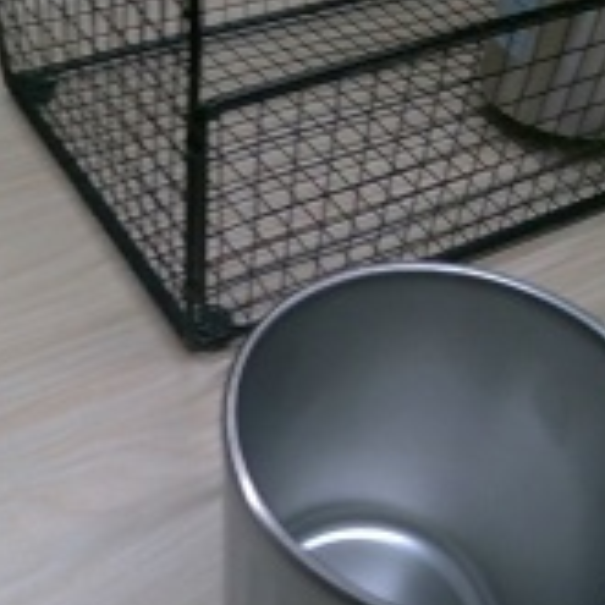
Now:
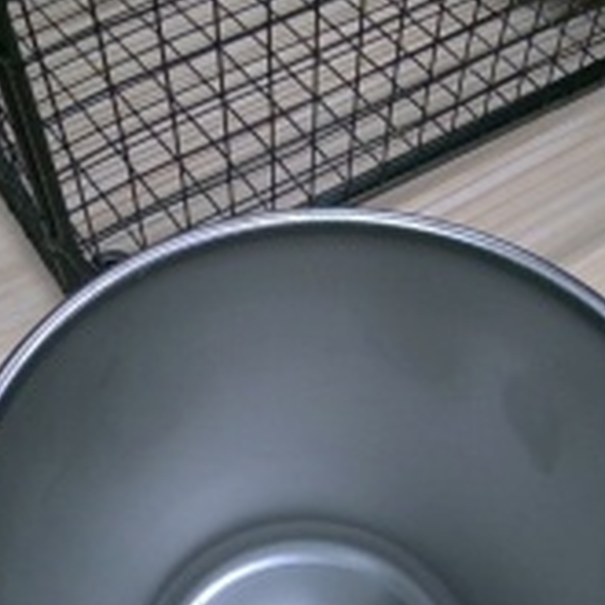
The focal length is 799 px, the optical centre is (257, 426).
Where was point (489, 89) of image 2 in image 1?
[502, 213]
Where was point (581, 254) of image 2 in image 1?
hidden
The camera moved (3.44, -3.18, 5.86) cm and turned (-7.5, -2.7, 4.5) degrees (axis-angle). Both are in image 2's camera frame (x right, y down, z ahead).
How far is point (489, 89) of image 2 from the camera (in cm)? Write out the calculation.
In image 1: (502, 213)
Lens distortion: small
Corrected for the turn = (502, 213) rotated by (7.5, 2.7, -4.5) degrees = (534, 70)
Parallax in x = 534 - 489 = 45 px
Pixels from centre = 534 - 257 = 277 px
Depth = (focal length × move right - pixels from centre × move ahead) / parallax = (799 × 3.44 - 277 × 5.86) / 45 = (2748.56 - 1623.22) / 45 = 1125.34 / 45 = 25.0 cm
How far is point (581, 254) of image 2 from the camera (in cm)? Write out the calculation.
In image 1: hidden, so can't triangulate
Depth ≈ 23.2 cm
